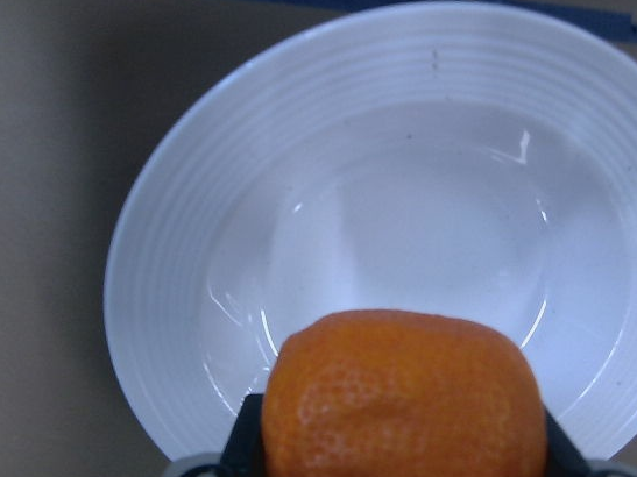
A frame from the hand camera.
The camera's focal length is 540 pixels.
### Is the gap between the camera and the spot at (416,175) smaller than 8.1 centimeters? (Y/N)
N

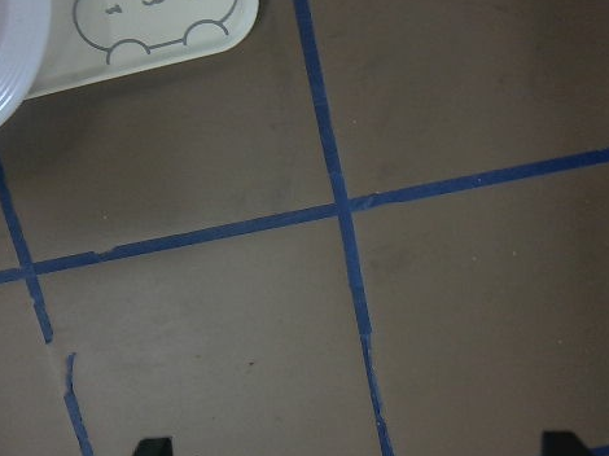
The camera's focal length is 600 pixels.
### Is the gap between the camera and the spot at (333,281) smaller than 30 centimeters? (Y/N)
N

